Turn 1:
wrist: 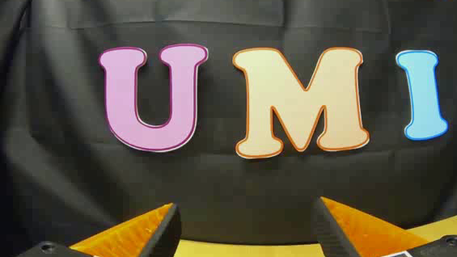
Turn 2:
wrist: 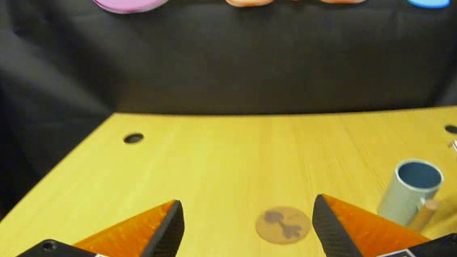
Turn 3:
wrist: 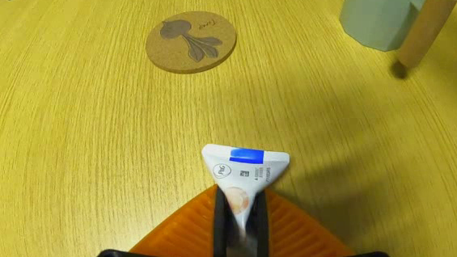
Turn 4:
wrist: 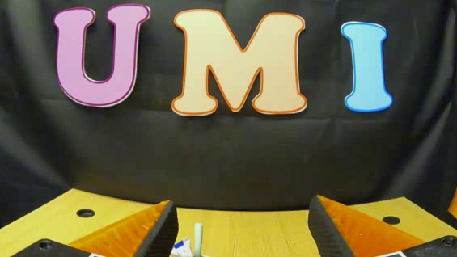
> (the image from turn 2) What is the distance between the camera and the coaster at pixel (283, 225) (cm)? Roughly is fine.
36 centimeters
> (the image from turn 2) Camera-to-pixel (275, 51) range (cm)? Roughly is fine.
58 centimeters
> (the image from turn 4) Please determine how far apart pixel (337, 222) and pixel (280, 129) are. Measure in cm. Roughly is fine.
55 centimeters
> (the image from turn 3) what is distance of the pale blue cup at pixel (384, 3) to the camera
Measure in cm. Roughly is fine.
16 centimeters
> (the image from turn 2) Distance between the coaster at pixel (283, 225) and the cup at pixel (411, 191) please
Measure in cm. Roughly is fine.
19 centimeters
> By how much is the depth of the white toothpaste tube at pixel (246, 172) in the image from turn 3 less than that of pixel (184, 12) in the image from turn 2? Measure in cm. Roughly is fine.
39 centimeters
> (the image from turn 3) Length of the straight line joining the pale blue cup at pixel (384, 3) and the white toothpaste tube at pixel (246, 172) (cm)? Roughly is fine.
19 centimeters
